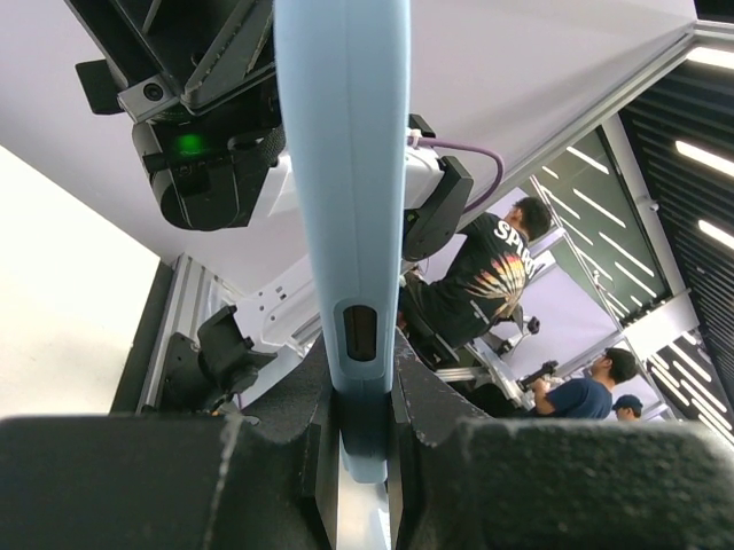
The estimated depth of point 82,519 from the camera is 3.0 cm.
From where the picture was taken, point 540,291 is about 410.6 cm away.
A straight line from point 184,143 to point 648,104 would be 440.6 cm long.
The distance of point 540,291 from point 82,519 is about 437.3 cm.
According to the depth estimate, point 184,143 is 24.2 cm from the camera.
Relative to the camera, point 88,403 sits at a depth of 46.5 cm.
